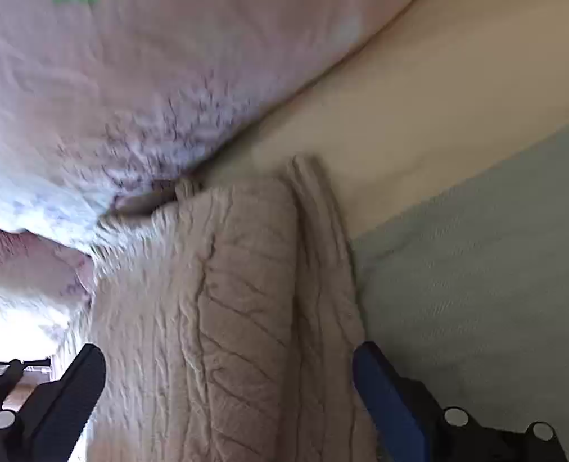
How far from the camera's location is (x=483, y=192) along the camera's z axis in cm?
9.7

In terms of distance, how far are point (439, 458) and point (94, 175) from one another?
204 mm

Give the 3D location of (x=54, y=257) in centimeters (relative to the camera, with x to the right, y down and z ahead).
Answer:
(-26.2, 2.6, 33.0)

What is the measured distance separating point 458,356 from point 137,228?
0.697ft

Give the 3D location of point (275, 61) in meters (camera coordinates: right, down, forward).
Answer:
(-0.002, -0.071, 0.133)

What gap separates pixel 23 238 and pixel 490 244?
1.345 feet

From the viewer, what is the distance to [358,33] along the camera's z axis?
124 millimetres

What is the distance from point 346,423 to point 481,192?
0.10 m

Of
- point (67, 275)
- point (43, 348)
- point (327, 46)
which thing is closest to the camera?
point (327, 46)

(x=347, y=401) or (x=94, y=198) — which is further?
(x=94, y=198)

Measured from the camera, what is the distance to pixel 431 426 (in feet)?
0.23

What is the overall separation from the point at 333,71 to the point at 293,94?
0.02 metres

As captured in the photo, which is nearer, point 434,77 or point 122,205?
point 434,77

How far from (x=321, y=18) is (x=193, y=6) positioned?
0.05m

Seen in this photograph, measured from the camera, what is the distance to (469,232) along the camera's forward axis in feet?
0.33

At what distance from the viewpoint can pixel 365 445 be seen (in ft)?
0.36

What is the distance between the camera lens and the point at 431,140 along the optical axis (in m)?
0.11

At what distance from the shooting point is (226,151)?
0.19 metres

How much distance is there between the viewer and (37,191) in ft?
0.57

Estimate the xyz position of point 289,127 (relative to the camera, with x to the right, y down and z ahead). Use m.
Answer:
(0.003, -0.048, 0.156)

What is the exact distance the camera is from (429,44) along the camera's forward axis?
10.7 centimetres

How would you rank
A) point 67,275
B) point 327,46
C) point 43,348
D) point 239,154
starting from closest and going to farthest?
point 327,46, point 239,154, point 67,275, point 43,348

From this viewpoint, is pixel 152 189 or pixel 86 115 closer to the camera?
pixel 86 115
